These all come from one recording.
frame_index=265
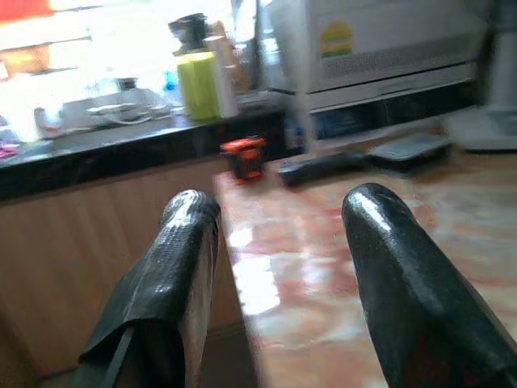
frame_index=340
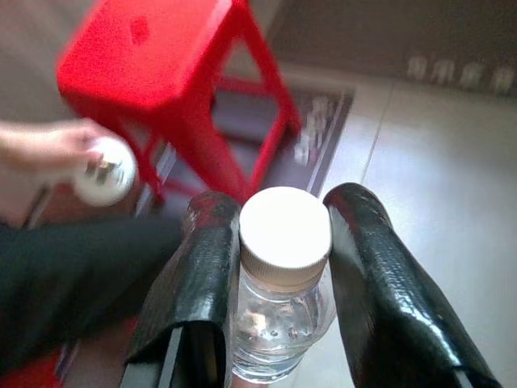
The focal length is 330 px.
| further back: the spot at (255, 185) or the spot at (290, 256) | spot at (255, 185) |
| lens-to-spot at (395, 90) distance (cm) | 90 |
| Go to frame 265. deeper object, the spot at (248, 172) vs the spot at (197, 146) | spot at (197, 146) |
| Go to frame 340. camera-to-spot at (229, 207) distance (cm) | 9 |
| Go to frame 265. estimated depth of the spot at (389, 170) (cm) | 67 |
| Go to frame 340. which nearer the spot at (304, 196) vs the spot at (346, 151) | spot at (304, 196) |
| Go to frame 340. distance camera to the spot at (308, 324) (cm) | 12 |
